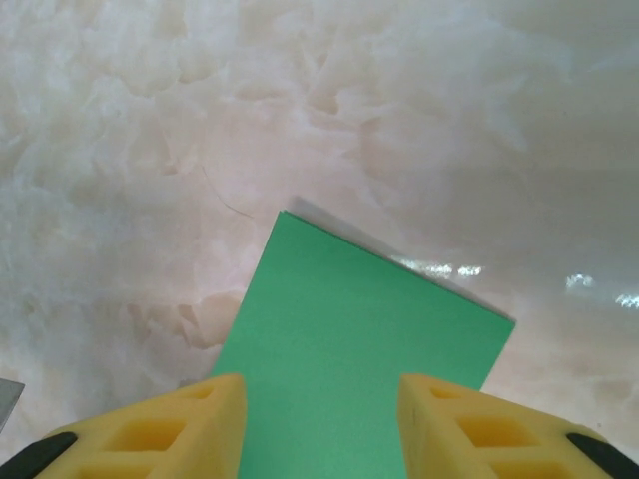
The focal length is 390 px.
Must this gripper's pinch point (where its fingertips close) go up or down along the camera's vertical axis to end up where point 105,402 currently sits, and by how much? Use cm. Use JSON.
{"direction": "down", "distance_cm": 5.2}

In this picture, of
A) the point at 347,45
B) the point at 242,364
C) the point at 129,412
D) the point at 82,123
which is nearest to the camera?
the point at 129,412

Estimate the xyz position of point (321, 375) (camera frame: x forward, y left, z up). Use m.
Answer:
(0.158, -0.001, -0.053)

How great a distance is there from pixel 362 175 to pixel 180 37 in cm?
11.7

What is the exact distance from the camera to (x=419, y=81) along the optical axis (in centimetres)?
14.0

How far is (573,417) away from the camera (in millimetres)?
122

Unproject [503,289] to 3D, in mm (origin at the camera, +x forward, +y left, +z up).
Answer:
(130, -61, -15)

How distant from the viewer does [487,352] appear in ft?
0.434

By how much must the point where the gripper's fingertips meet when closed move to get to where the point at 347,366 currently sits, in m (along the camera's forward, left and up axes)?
(0.060, -0.010, -0.013)

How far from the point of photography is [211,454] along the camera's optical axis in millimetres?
68

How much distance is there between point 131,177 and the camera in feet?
0.663

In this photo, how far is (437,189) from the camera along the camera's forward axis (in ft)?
0.454

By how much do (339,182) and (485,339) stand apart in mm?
77

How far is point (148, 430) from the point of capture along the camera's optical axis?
71 millimetres

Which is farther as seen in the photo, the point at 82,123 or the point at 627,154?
the point at 82,123

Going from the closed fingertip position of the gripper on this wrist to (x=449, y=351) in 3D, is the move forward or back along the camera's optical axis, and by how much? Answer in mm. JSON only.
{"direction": "forward", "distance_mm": 44}

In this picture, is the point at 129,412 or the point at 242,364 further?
the point at 242,364

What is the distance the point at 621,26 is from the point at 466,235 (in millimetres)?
76

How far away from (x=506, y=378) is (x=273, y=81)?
14.5 cm

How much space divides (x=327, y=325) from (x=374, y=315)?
0.020 m

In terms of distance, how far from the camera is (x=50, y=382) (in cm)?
23.5

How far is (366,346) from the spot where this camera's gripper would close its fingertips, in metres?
0.059

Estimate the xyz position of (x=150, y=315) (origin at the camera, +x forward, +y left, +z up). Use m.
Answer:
(0.198, 0.086, -0.037)

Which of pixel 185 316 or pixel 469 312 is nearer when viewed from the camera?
pixel 469 312

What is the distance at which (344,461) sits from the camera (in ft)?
0.507

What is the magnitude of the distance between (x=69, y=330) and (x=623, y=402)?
26.1 centimetres

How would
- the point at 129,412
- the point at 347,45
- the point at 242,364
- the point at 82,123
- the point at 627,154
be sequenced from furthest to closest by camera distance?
the point at 82,123 → the point at 242,364 → the point at 347,45 → the point at 627,154 → the point at 129,412
